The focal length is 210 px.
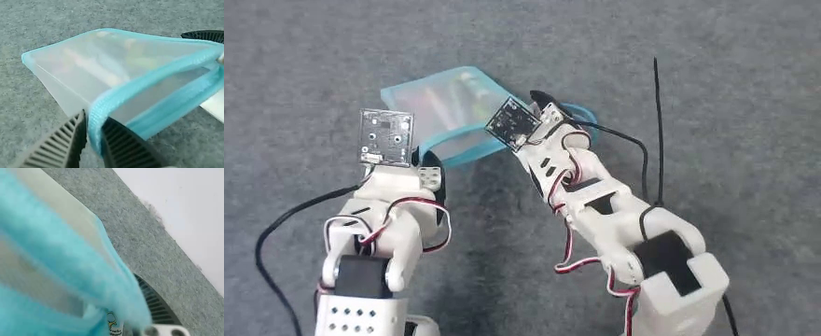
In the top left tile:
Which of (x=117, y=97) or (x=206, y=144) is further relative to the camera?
(x=206, y=144)

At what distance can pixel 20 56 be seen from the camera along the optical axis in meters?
0.28

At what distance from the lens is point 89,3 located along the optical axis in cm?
32.1

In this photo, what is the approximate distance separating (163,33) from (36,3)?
196mm

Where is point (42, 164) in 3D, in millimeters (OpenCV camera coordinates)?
(-27, 31, 83)

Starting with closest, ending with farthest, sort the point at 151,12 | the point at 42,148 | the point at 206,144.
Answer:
1. the point at 42,148
2. the point at 206,144
3. the point at 151,12

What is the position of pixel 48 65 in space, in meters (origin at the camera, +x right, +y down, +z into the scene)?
(-0.066, -0.020, 0.219)

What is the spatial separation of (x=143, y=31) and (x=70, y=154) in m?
0.23

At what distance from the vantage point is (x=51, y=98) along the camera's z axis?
24.9cm

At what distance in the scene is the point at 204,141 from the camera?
0.719 ft

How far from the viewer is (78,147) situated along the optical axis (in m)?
0.10

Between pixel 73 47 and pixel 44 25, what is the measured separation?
96mm

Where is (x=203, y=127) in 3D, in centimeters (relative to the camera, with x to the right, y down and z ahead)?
(9.6, 4.6, 22.6)

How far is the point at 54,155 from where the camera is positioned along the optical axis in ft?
0.29

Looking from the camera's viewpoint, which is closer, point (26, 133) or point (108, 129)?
point (108, 129)

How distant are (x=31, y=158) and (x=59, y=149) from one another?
0.039ft

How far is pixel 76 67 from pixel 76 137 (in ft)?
0.37

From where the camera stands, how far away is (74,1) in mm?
325

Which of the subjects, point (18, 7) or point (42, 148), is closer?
point (42, 148)

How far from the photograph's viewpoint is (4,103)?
9.75 inches

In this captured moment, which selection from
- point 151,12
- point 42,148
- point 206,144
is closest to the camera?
point 42,148

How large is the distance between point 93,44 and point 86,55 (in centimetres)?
2.2

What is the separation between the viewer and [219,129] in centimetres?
22.4
